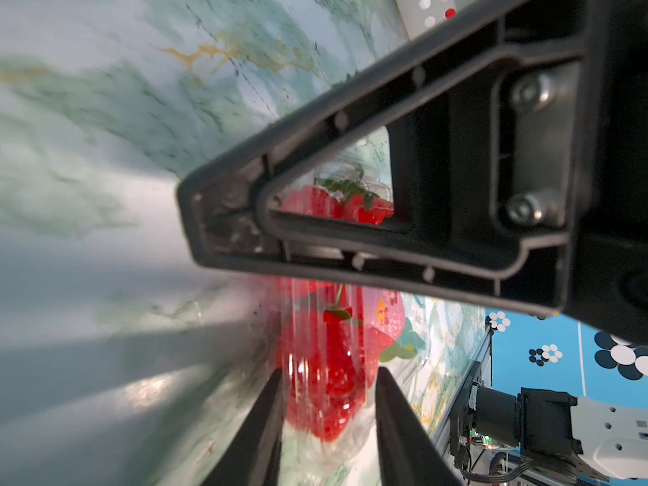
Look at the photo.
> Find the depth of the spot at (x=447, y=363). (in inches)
Approximately 14.2 in
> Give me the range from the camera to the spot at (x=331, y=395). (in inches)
Approximately 4.2 in
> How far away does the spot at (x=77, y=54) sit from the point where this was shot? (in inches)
Approximately 2.6 in
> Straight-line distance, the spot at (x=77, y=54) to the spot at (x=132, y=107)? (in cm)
Approximately 1.4 cm
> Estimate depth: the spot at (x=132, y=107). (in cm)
Approximately 7.4 cm
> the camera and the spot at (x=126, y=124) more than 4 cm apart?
Yes
